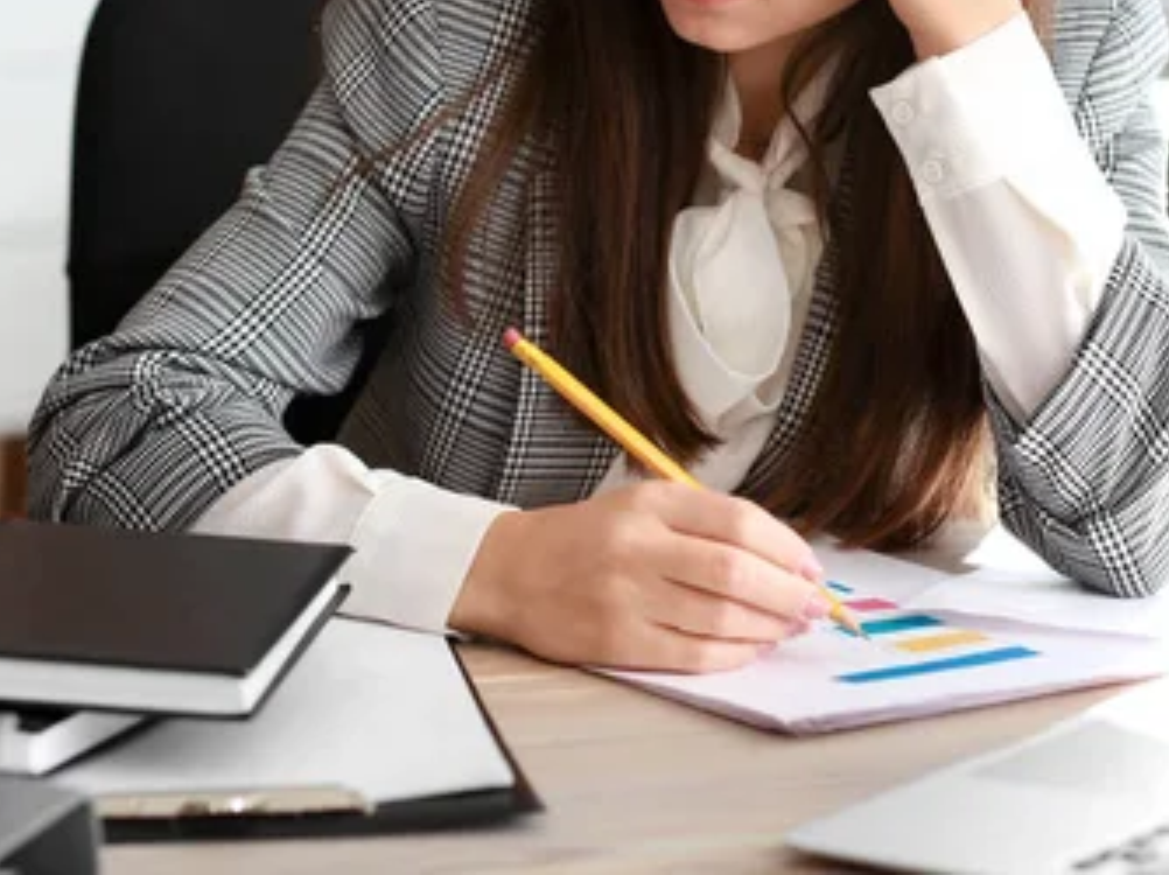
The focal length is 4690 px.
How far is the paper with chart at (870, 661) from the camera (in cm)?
174.9
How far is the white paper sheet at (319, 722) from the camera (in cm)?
160.9
